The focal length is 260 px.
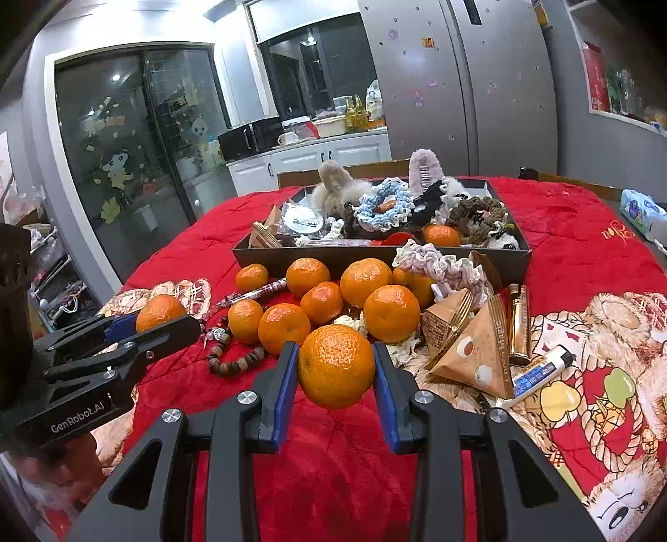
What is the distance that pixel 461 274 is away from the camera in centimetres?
15.2

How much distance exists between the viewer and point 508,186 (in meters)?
0.385

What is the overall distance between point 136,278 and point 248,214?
0.274 metres

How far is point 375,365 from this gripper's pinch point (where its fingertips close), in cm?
3.1

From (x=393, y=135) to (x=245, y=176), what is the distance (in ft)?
4.269

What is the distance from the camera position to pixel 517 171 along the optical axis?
3.024 feet

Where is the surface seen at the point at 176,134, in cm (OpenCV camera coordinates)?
(-117.6, -111.9, 142.7)

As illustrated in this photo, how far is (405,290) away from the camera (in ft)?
0.546

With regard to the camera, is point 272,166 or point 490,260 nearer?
point 490,260

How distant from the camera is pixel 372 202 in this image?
0.863 feet

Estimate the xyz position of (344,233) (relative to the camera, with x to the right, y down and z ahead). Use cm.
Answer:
(1.4, -6.0, 30.5)

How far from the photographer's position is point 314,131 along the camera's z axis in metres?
1.653

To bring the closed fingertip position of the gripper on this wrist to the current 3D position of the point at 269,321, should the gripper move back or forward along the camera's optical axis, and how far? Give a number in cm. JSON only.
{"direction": "forward", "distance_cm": 5.6}

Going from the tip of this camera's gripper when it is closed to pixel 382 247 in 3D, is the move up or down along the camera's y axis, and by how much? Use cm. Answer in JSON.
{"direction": "up", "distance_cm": 6.7}

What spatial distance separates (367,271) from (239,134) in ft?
6.437

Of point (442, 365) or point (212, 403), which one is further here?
point (212, 403)

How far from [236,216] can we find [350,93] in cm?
175.3

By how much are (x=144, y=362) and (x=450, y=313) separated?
181 millimetres

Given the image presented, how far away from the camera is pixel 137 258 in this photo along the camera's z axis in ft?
4.337

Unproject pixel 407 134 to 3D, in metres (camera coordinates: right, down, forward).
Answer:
(0.357, -0.705, 1.039)

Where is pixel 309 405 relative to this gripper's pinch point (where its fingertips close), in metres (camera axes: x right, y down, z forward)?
(-0.017, 0.044, 0.027)

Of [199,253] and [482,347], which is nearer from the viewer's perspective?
[482,347]

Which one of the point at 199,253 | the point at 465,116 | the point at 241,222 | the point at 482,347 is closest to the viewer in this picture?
the point at 482,347

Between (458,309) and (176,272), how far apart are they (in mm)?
403

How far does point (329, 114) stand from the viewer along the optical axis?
1.559m

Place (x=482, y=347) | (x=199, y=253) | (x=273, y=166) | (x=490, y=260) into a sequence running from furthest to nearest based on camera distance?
(x=273, y=166) > (x=199, y=253) > (x=490, y=260) > (x=482, y=347)

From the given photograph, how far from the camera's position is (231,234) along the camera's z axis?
43.1cm
